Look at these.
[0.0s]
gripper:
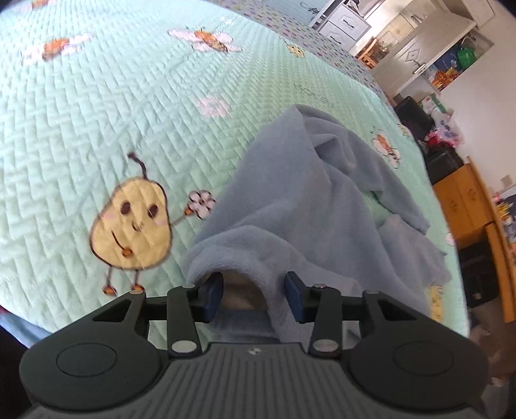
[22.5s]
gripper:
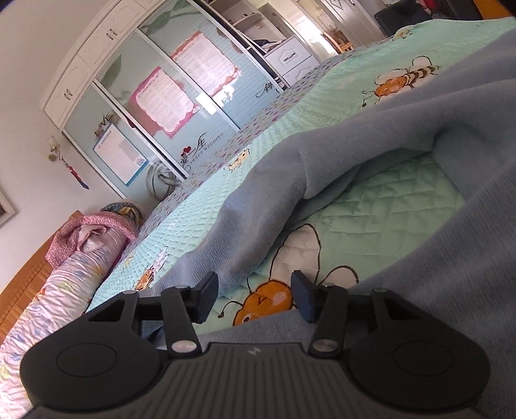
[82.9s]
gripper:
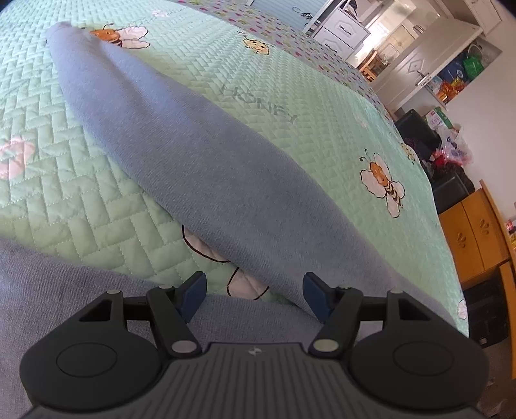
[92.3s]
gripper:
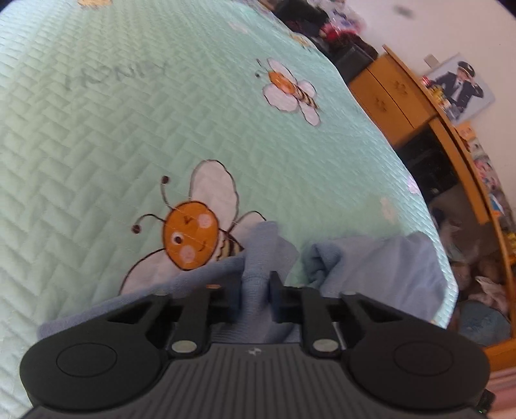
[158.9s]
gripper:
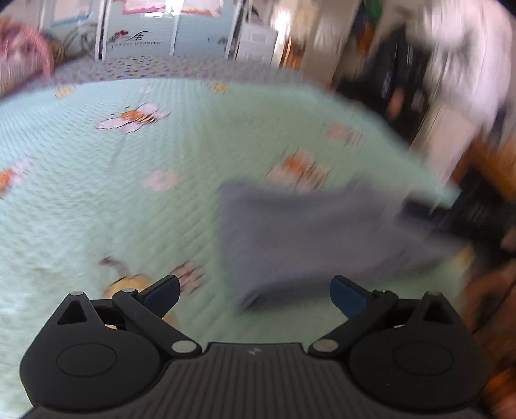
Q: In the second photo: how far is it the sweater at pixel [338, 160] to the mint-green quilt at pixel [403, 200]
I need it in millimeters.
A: ~48 millimeters
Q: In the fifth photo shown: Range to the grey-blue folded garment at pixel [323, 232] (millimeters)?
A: ~280 millimeters
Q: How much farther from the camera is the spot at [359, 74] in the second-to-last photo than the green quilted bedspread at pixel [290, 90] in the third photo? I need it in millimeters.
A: 605 millimeters
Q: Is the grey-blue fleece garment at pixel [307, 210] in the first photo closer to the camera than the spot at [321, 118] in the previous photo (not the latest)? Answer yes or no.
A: Yes
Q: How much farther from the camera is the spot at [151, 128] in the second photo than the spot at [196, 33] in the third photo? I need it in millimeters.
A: 1721 millimeters
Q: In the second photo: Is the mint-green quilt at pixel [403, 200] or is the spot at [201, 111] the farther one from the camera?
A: The spot at [201, 111]
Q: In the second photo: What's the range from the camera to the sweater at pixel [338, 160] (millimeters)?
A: ~144 millimeters
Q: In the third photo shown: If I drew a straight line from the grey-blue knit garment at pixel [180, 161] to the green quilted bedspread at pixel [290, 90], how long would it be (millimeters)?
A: ~346 millimeters
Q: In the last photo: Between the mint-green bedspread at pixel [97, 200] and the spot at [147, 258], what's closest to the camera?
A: The spot at [147, 258]
